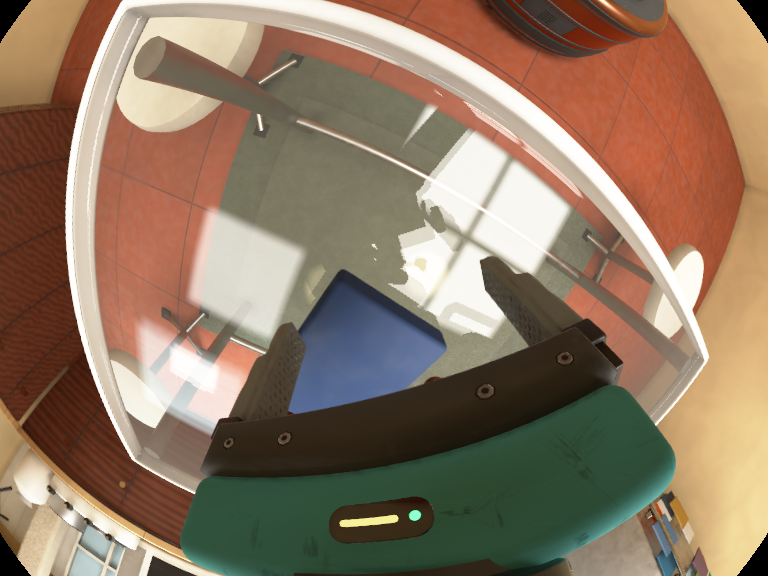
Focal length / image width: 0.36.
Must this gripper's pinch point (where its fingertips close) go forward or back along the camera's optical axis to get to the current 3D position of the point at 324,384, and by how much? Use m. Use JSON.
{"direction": "forward", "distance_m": 0.039}

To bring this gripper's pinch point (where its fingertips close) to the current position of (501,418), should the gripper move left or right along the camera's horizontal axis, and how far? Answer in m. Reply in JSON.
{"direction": "right", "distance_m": 0.021}

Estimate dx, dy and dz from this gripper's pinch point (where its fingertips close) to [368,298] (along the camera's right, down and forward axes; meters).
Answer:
(-0.011, -0.004, 0.012)

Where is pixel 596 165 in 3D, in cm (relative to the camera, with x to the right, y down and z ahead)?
(16.1, -9.3, 14.9)

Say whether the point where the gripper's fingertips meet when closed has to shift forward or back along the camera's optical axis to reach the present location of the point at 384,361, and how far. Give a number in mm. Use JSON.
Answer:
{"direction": "forward", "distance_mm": 31}

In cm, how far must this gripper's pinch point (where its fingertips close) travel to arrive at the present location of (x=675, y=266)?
93.2

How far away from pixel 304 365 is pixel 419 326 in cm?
8.5

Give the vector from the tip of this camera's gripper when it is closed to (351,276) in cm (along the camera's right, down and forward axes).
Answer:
(-2.3, -1.8, 2.1)

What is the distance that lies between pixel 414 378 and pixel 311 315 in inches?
3.40

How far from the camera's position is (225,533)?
3.5cm

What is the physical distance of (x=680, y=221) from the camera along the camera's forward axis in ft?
2.916

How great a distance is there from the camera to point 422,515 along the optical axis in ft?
0.111

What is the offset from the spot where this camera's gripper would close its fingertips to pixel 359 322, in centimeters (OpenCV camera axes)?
(-1.7, 1.1, 1.7)

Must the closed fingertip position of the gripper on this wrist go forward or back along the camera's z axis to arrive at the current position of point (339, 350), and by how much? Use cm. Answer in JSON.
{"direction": "forward", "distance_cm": 2.6}

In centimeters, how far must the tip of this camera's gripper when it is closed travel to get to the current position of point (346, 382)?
7.6

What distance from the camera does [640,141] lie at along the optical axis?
0.732m

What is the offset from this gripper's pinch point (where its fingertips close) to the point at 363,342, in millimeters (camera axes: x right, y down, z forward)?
(-15, 25, 23)

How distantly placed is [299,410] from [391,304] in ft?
0.396

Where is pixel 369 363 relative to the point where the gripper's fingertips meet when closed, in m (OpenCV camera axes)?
(-0.012, 0.042, 0.031)

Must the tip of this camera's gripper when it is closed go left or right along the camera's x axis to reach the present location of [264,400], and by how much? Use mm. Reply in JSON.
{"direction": "left", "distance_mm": 52}
